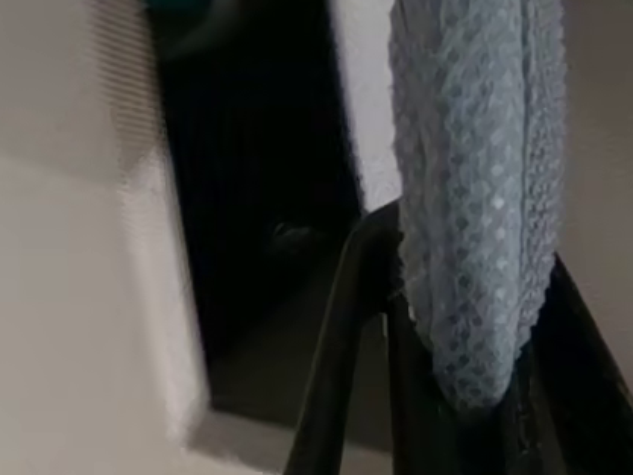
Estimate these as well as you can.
- Need the closer of the point at (629,311) and the point at (252,434) to the camera.
- the point at (629,311)
- I want to know how far the point at (157,254) is from the point at (598,152). Round it.
- 9cm
- Measure the point at (609,261) to the point at (266,451), straight line. Round it.
- 10cm
- Could you tell me how far apart the point at (629,311) and the point at (252,434) really are? Round it.
- 10cm
- Between the point at (609,261) and the point at (157,254), which is further from where the shot was taken?
- the point at (157,254)
